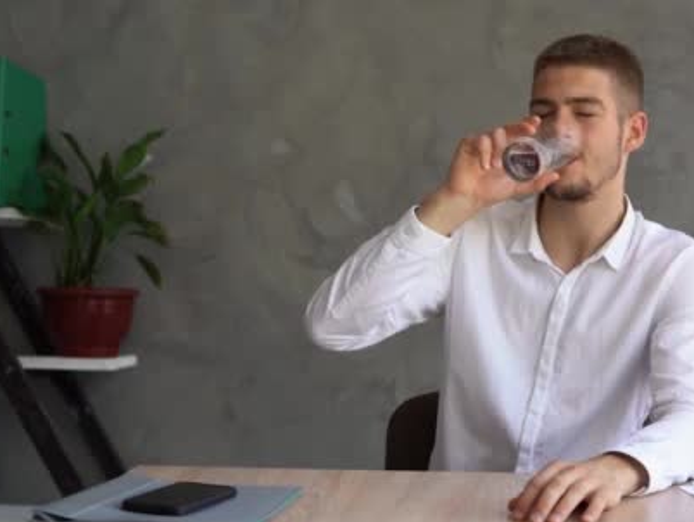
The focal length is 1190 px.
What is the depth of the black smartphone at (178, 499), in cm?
150.2
